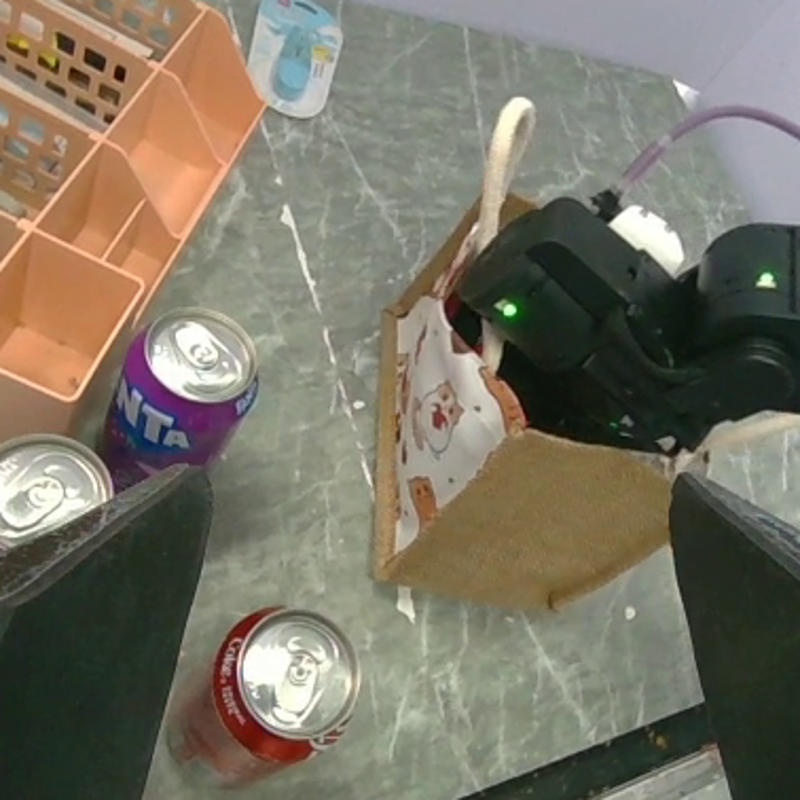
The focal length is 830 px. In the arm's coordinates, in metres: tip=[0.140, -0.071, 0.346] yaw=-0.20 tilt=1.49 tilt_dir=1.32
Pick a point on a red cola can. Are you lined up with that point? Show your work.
Red cola can: at (271, 705)
Spot straight below the gripper: (116, 778)
Gap right in the image ≈ 0.038 m
Gap up in the image ≈ 0.015 m
Image right, in the arm's axes = (cos(yaw), sin(yaw)) = (cos(-0.20), sin(-0.20)) = (0.980, -0.199)
Image up, in the arm's axes = (-sin(yaw), cos(yaw)) = (0.199, 0.980)
Move = gap right × image right + gap up × image up = 0.038 × (0.980, -0.199) + 0.015 × (0.199, 0.980) = (0.040, 0.007) m
New position = tip + move = (0.140, -0.071) + (0.040, 0.007) = (0.180, -0.064) m
Length of the move = √(0.040² + 0.007²) = 0.041 m
Lined up (within 0.02 m)? 0.041 ≥ 0.02, so no
